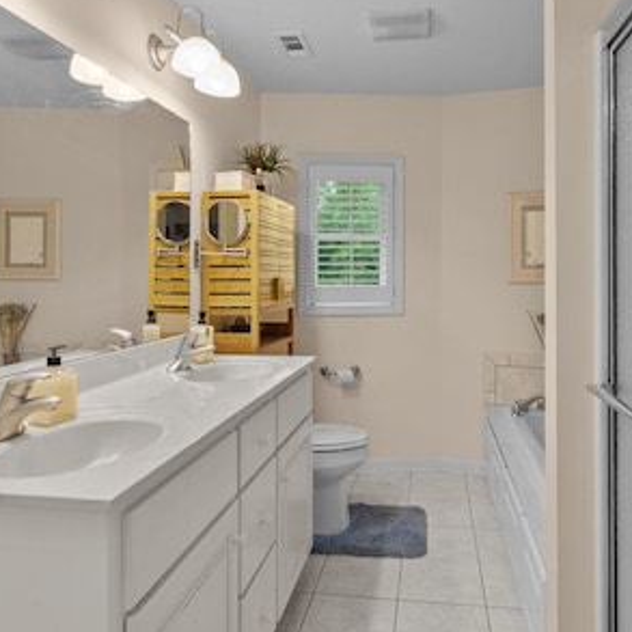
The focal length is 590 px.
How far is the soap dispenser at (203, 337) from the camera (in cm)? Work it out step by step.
Endpoints: (202, 311), (202, 363)
Real size ~ 20.8 cm
Size in the image = 363 - 311 = 52 px
Distance = focal length * real size / size in the image = 590 * 20.8 / 52 = 236.0 cm
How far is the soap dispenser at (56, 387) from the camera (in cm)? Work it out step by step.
Endpoints: (56, 347), (51, 427)
Real size ~ 18.6 cm
Size in the image = sqrt((56 - 51)**2 + (427 - 347)**2) = 80 px
Distance = focal length * real size / size in the image = 590 * 18.6 / 80 = 137.2 cm
